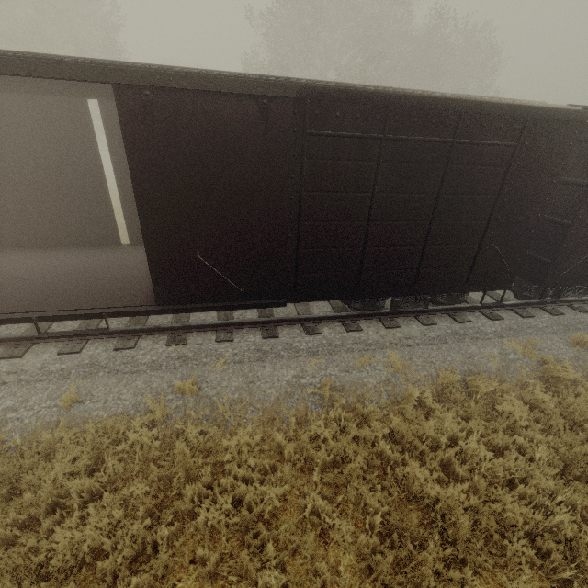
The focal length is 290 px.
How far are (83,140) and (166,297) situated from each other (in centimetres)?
460

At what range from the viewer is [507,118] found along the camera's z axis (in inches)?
201

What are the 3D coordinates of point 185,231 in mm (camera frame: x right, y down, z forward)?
(-1813, -1032, 4895)

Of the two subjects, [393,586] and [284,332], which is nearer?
[393,586]

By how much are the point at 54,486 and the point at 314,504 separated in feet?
12.1

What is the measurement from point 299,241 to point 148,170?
8.58ft

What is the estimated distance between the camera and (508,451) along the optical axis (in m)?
4.87

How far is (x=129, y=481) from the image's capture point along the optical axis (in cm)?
456

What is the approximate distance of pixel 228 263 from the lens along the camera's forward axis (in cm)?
531

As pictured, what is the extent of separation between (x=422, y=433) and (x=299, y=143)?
5.26 metres

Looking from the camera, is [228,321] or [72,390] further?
[228,321]

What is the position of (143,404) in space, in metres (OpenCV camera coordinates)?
(-2.67, 1.97, 5.23)

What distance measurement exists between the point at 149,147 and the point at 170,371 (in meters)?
4.07

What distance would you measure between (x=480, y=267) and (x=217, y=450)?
6561 mm

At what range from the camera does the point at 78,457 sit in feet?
15.2

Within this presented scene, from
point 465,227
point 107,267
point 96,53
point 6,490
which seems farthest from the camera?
point 96,53

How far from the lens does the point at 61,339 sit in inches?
247

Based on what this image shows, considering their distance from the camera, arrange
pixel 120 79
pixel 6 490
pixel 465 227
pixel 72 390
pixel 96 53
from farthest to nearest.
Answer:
pixel 96 53, pixel 465 227, pixel 72 390, pixel 6 490, pixel 120 79

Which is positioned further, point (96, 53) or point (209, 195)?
point (96, 53)

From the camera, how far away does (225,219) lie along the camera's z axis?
4930 mm

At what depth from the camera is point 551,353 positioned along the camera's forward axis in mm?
7113

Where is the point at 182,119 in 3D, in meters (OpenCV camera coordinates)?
(-1.58, -2.46, 4.16)

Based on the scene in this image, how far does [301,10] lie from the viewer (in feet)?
63.1
